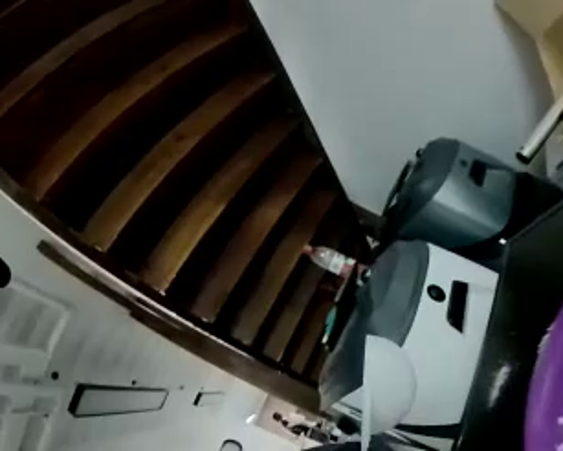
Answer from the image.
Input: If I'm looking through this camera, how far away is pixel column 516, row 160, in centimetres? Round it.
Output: Its depth is about 109cm.
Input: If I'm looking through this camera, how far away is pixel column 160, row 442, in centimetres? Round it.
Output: Its depth is about 259cm.
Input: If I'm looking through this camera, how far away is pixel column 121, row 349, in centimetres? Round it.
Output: Its depth is about 214cm.
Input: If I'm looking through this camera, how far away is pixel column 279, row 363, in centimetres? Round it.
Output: Its depth is about 154cm.
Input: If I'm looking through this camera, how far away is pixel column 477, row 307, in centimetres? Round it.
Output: Its depth is about 54cm.
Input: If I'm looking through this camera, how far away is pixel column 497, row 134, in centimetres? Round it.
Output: Its depth is about 108cm.
